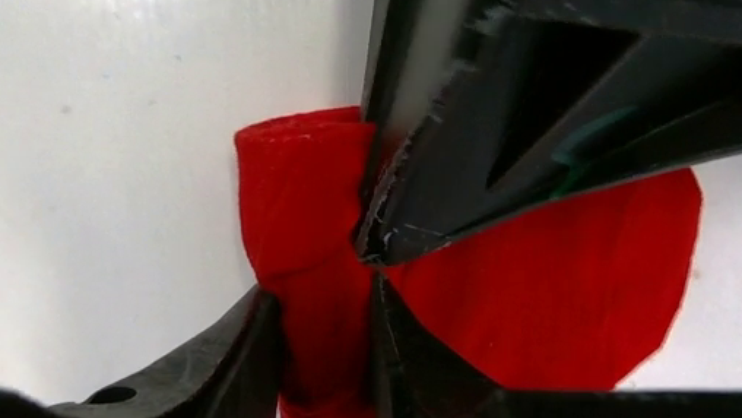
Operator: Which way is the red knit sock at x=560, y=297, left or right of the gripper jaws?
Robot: Right.
